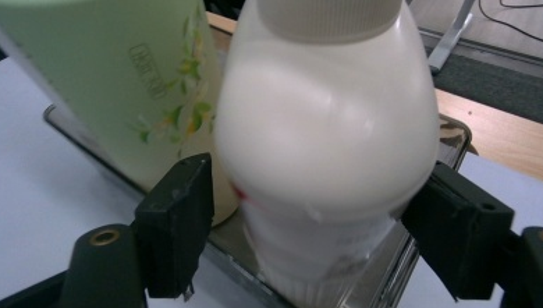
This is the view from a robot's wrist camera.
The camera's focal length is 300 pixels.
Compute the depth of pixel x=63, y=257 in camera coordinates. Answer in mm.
approximately 238 mm

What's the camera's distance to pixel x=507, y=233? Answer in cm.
approximately 6.7 cm

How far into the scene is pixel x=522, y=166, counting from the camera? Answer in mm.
approximately 276 mm

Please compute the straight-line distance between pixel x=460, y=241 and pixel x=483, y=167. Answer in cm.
approximately 23.0 cm

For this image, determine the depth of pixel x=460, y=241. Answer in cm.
approximately 7.1 cm

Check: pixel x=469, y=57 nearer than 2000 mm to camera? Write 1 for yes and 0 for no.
1

